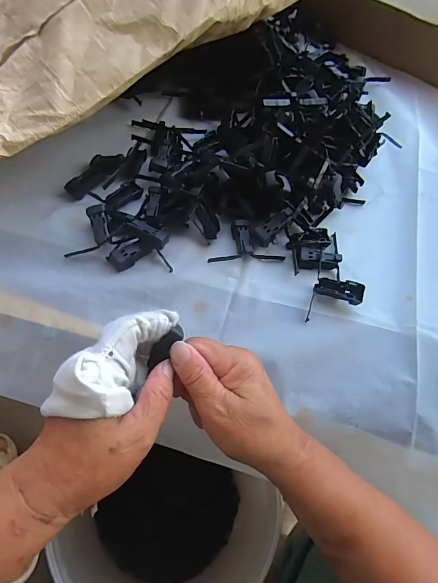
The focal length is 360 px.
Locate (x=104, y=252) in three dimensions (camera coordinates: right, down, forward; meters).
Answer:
(-0.122, -0.042, 0.384)

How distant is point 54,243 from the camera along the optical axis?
1.242 ft

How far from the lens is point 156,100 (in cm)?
51.7

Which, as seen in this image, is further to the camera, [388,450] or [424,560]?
[388,450]

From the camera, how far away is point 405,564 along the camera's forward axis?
23.7cm

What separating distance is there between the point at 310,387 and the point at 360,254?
0.169 m

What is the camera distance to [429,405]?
320 millimetres

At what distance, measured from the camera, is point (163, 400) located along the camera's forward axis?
0.237 metres

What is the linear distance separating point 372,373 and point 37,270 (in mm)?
343

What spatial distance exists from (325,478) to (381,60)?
0.670 m

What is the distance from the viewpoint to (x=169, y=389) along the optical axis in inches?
9.55

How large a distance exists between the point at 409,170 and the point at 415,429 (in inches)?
13.03

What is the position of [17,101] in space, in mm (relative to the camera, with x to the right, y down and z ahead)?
(-195, -184, 349)

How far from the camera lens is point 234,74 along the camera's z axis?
52.6cm

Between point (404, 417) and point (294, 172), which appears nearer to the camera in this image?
point (404, 417)

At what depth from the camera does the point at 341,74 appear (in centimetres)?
51.8

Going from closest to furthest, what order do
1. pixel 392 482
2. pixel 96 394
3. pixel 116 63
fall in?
pixel 96 394 < pixel 392 482 < pixel 116 63

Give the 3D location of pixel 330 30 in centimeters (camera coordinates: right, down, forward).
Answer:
(18.9, -44.3, 61.1)

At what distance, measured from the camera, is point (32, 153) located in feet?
1.451

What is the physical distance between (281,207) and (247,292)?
104mm

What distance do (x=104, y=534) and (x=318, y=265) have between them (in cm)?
55.9

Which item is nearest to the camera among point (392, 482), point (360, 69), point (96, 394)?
point (96, 394)
